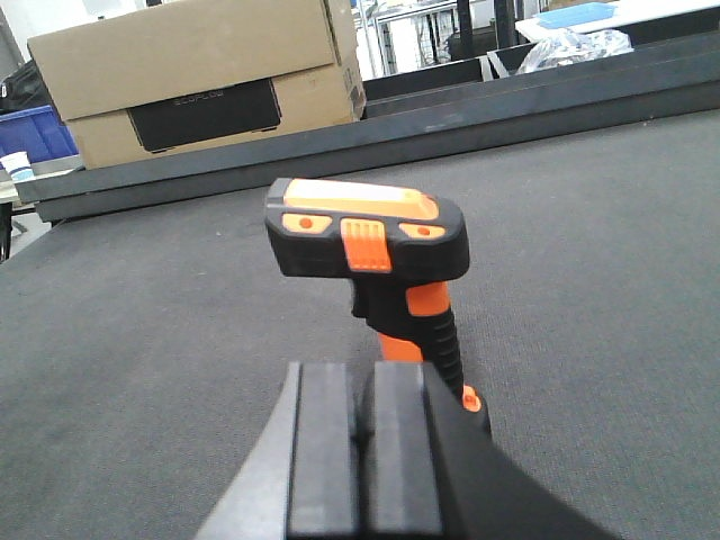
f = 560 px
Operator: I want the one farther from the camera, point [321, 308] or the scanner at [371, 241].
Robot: Point [321, 308] lies farther out.
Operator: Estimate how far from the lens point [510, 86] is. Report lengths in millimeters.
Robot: It's about 1001 millimeters away.
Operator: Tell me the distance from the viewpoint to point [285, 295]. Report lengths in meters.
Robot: That's 0.578 meters.
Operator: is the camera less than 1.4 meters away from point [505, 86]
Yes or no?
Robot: Yes.
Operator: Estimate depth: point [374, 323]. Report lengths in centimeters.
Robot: 30.9 centimeters or so.
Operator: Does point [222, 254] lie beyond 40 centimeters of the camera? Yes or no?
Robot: Yes.
